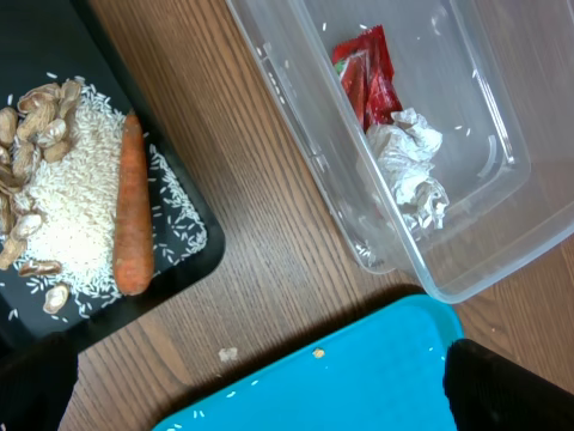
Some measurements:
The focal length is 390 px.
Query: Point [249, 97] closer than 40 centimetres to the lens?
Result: Yes.
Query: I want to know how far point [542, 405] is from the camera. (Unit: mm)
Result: 67 millimetres.
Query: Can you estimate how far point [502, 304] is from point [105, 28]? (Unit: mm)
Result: 425 millimetres.
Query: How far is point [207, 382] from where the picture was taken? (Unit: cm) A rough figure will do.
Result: 32 centimetres.
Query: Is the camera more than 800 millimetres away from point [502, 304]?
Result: No.
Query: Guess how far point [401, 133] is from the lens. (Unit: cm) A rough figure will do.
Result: 27 centimetres.
